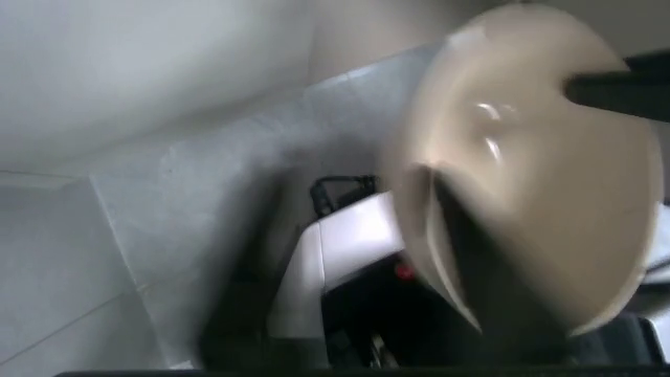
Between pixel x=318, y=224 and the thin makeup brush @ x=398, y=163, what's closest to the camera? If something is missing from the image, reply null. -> null
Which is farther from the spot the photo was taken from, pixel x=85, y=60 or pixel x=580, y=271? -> pixel x=85, y=60
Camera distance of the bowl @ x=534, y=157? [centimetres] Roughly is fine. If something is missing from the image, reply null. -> 22
